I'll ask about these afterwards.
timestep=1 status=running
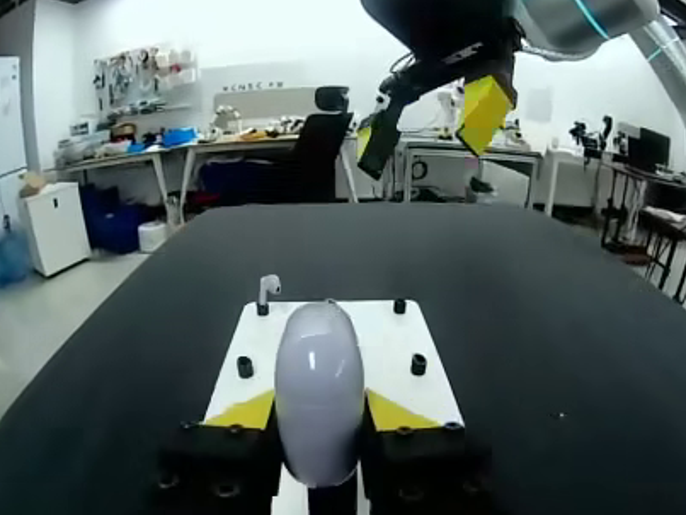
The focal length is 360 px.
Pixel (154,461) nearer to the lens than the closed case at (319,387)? No.
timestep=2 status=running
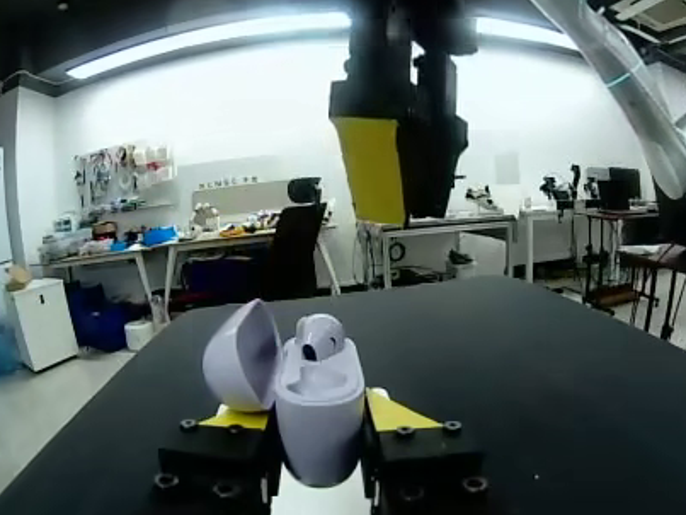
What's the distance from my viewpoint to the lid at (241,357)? 90 mm, roughly.
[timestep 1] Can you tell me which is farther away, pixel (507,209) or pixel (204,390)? Pixel (507,209) is the farther one.
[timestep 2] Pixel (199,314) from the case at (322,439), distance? Best guess: 615 mm.
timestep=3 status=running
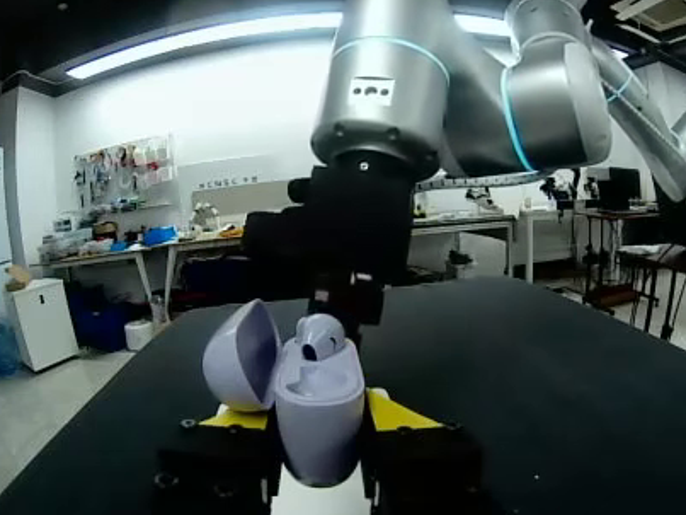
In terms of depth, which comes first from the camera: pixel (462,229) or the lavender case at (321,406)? The closer one is the lavender case at (321,406).
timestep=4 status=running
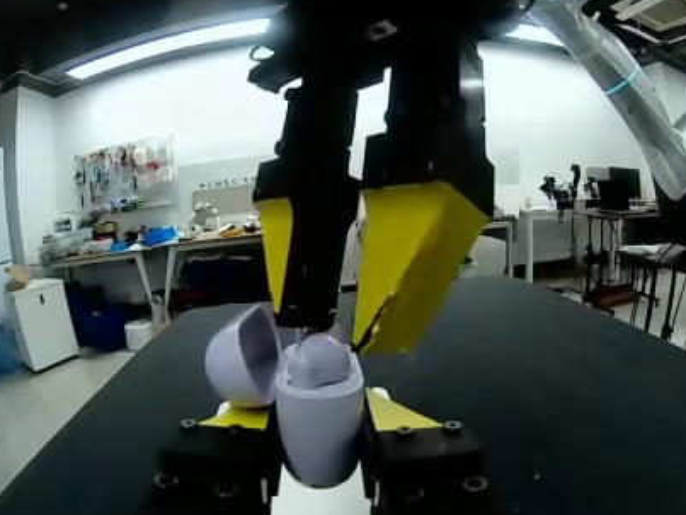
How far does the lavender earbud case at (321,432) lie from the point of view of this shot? It's roughly 81 mm from the lens.
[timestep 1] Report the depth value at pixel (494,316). Roughly 318 mm from the viewpoint.
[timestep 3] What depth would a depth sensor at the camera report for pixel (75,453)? I'd estimate 221 mm.
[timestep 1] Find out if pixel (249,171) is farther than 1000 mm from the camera Yes.
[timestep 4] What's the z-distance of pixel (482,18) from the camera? Pixel (482,18) sits about 76 mm away.
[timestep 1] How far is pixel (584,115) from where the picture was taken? I'd estimate 2682 mm.
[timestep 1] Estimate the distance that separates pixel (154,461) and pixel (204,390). Looks like 68 mm.
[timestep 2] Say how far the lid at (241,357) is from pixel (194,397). About 304 mm, straight-line.
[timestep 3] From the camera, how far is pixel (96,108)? It's 2797 mm away.
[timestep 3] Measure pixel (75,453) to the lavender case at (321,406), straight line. Best guess: 304 mm.
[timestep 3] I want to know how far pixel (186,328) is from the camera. It's roughly 566 mm from the lens.
